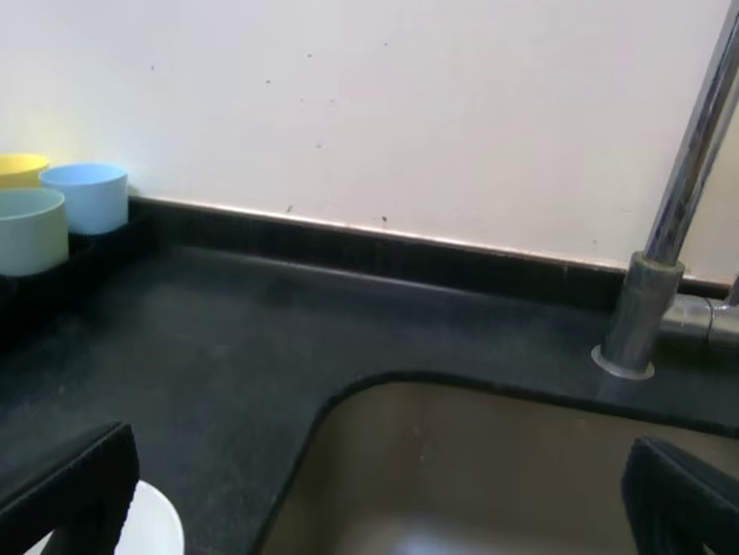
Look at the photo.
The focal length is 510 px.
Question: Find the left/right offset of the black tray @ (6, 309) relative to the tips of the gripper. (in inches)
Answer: 10.9 left

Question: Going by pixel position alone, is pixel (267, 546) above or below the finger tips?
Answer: below

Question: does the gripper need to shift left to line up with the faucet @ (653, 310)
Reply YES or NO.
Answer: NO

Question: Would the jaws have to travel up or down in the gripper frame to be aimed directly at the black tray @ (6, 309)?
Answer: down

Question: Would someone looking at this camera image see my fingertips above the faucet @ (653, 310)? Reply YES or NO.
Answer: NO

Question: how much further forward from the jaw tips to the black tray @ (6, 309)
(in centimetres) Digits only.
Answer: 22.9

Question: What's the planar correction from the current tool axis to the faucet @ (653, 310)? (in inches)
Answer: 7.7 right, 4.8 down

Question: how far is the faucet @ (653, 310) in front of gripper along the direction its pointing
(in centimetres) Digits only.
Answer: 25.1

